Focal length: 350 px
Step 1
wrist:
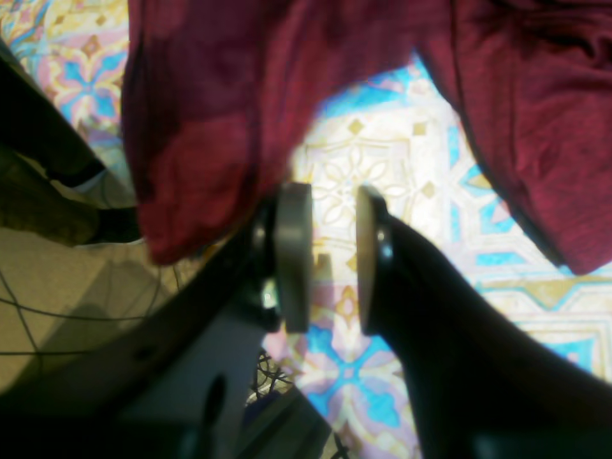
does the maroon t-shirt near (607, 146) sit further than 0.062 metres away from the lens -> yes
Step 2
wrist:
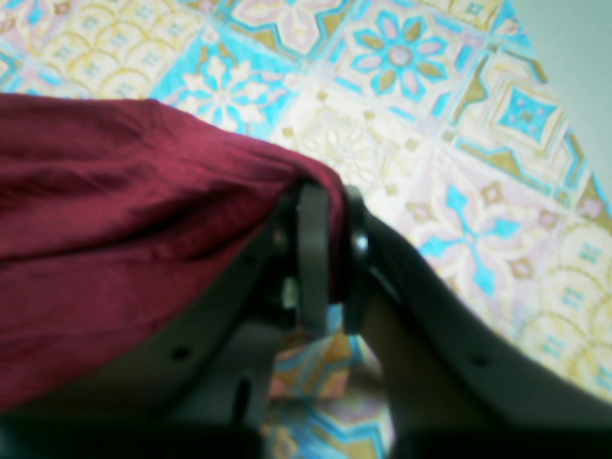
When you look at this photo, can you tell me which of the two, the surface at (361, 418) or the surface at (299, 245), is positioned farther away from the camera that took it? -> surface at (361, 418)
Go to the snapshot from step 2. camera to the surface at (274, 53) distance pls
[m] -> 0.244
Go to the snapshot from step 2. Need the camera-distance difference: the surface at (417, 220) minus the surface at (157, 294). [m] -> 0.044
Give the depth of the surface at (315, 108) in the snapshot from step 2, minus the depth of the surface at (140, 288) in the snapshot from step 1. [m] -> -0.846
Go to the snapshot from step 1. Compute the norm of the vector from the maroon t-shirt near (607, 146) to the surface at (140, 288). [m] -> 1.136
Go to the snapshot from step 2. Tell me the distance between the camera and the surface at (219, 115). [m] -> 0.232
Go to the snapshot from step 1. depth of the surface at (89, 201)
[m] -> 1.112
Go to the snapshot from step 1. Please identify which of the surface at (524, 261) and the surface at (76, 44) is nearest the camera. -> surface at (524, 261)
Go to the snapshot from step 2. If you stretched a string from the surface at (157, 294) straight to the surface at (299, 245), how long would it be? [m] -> 0.094
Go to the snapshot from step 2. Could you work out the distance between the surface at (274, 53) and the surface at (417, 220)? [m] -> 0.152
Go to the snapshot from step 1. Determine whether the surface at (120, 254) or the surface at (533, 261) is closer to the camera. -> surface at (533, 261)
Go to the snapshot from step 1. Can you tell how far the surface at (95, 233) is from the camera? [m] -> 1.088
